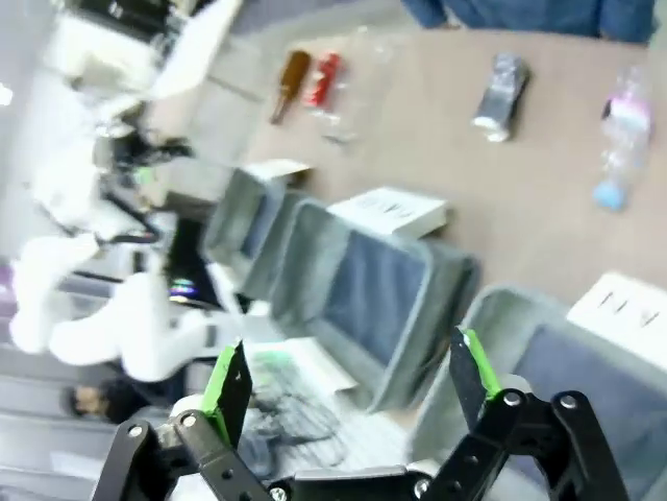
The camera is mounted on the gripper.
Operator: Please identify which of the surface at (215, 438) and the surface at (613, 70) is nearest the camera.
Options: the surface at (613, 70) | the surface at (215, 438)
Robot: the surface at (215, 438)
